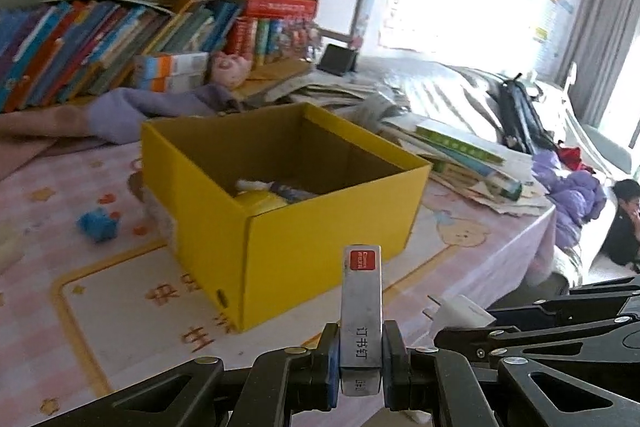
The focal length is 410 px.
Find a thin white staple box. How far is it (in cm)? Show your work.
Pixel: (361, 309)
Endpoints: (340, 320), (383, 322)
Span in the image = √((383 − 340)² + (322 − 320)²) = 43 px
Real span ≈ 1.4 cm
Distance from the camera = focal length × real span / span in the image = 410 × 1.4 / 43 = 13.3 cm
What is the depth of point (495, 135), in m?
1.811
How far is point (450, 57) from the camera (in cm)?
184.6
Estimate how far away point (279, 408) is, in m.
0.072
